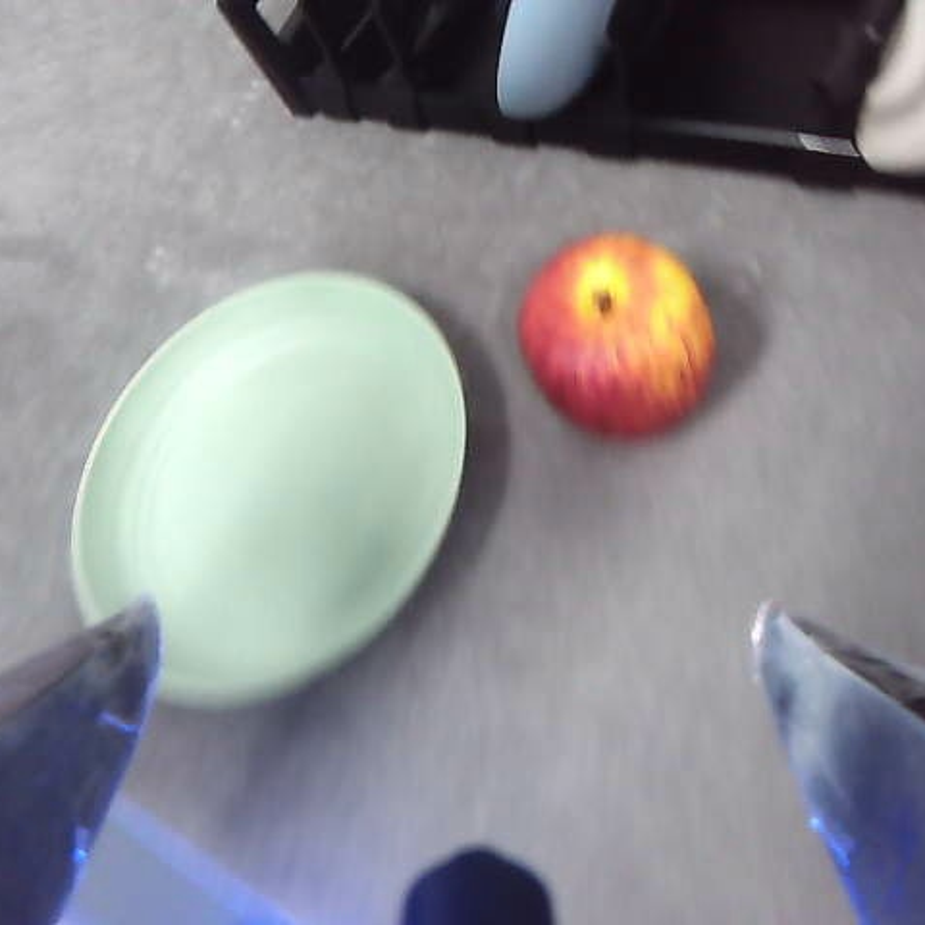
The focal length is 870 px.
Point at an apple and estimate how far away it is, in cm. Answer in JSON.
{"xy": [613, 326], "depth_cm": 31.1}
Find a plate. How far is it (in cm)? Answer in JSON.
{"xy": [270, 480], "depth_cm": 41.7}
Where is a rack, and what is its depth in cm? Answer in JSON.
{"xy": [750, 85], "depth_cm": 40.4}
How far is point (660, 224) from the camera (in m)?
0.397
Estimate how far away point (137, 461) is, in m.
0.442
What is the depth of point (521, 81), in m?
0.349
